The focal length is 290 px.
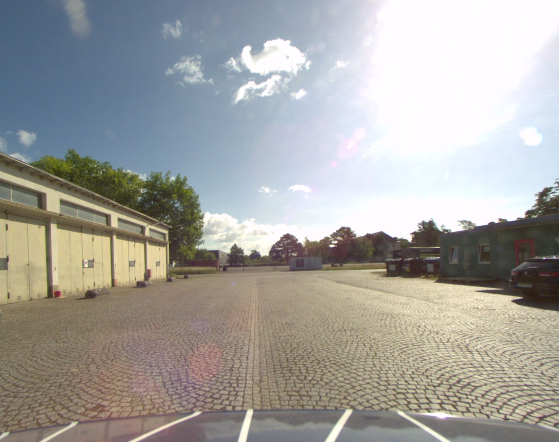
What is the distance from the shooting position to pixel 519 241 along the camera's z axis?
16053 millimetres

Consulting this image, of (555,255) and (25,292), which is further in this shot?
(555,255)

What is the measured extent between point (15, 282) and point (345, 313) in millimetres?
12634

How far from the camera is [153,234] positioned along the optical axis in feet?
87.0

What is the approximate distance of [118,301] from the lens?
11.7m

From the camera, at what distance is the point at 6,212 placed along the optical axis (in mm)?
10515

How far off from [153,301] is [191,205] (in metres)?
24.2

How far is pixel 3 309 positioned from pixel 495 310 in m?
17.0

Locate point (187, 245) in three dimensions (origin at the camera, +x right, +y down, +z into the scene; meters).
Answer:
(-12.36, 3.20, 37.63)

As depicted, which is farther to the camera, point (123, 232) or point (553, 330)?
point (123, 232)

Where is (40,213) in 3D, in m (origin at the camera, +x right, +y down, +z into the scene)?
(-10.30, -0.35, 11.72)

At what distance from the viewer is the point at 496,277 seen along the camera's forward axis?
17124 millimetres

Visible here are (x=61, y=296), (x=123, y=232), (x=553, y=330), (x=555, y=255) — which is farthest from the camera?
(x=123, y=232)

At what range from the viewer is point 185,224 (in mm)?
34486

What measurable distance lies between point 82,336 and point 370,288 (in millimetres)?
15425

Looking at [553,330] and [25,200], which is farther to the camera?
[25,200]

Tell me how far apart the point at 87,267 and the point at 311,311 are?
1329 centimetres

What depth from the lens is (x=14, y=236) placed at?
10.7 m

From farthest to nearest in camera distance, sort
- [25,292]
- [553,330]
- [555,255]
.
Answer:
[555,255] > [25,292] > [553,330]

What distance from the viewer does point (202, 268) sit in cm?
5211

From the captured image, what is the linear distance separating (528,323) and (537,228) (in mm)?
8666

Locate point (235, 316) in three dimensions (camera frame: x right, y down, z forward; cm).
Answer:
(-140, 297, 869)

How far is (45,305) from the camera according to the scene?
1085 centimetres
